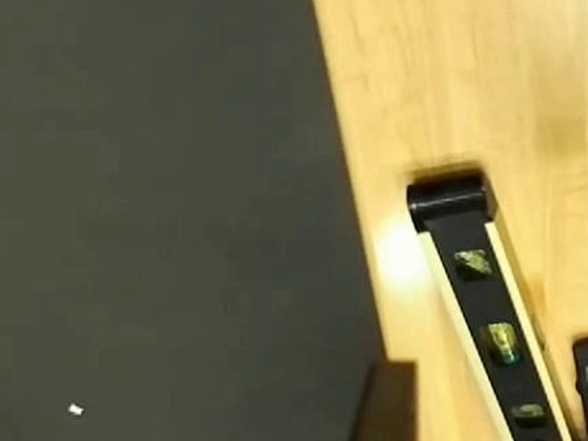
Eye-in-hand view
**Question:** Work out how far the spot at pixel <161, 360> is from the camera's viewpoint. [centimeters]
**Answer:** Roughly 218.6cm

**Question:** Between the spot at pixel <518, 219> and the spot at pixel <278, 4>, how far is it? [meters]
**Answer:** Roughly 1.141m

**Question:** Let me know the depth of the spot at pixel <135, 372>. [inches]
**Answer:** Roughly 88.1in

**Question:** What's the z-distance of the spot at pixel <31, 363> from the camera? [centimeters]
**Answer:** Roughly 233.0cm

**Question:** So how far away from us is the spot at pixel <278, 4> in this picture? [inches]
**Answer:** Roughly 62.6in

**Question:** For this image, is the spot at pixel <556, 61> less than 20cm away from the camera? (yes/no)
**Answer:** No

